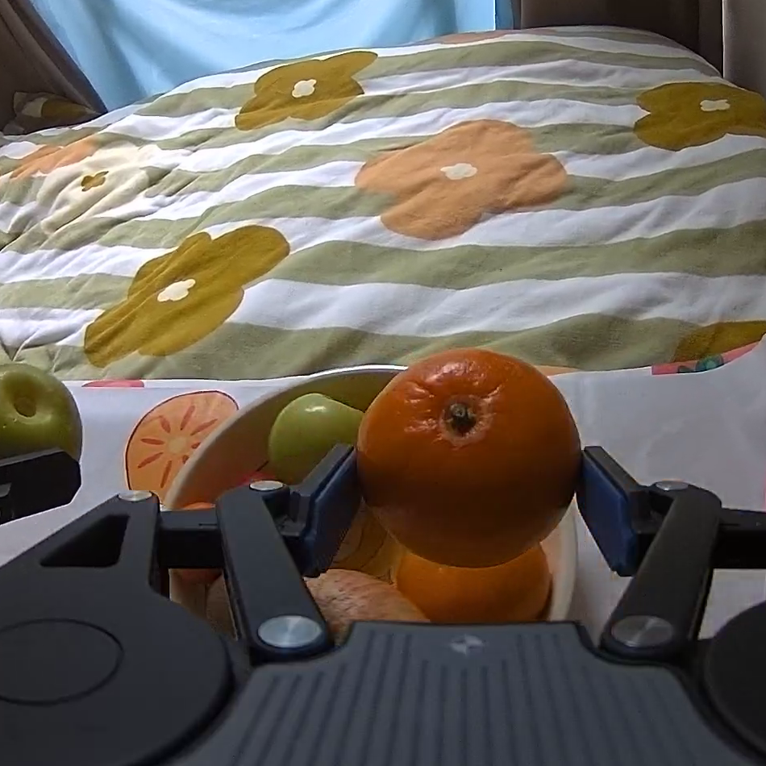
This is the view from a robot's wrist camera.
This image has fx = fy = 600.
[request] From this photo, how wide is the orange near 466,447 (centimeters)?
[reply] 5
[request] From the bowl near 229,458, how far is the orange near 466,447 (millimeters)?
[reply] 220
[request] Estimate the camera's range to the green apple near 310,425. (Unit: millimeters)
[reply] 269
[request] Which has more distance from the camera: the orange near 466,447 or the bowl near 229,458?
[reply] bowl
